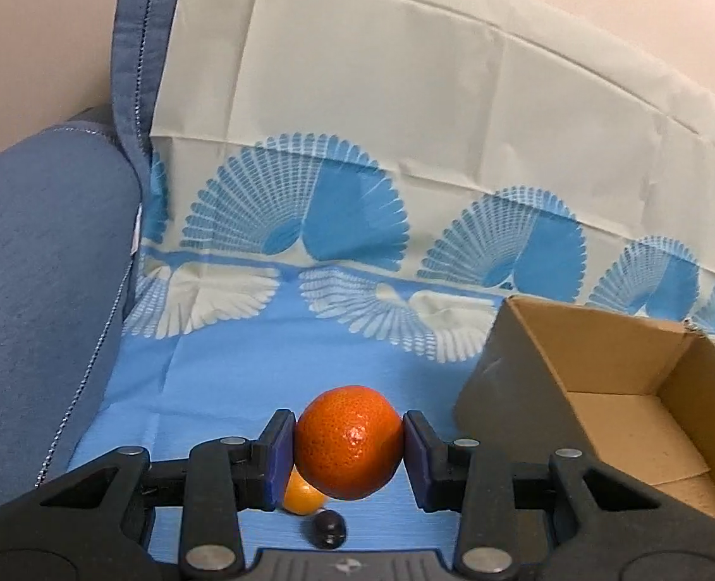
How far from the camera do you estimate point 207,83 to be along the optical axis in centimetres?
47.8

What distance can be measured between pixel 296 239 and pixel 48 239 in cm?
31.3

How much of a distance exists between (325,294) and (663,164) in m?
0.578

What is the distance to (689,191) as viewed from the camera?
652mm

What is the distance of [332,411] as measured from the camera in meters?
0.139

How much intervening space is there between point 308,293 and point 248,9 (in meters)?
0.348

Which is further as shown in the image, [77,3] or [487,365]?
[77,3]

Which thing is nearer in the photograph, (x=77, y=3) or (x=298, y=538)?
(x=298, y=538)

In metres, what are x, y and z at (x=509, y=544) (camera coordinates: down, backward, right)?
(0.039, -0.062, 0.024)

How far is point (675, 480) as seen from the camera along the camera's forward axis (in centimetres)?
36.9

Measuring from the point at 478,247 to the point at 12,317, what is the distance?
53.4 centimetres

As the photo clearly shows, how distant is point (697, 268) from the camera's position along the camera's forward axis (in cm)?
69.7

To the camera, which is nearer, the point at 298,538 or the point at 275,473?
the point at 275,473

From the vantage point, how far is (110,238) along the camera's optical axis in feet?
1.292

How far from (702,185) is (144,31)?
0.886m

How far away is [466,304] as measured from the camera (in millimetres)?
606

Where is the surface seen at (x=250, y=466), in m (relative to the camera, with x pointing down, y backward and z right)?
(0.040, -0.100, -0.024)

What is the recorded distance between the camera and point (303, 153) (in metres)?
0.526

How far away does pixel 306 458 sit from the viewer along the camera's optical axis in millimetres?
135

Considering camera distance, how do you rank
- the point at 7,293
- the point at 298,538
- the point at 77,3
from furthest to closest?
the point at 77,3
the point at 298,538
the point at 7,293

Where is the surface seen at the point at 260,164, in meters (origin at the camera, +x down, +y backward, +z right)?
(-0.144, -0.515, -0.110)

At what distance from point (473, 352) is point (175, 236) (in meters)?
0.372

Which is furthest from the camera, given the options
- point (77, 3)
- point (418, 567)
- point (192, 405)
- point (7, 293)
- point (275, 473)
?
point (77, 3)
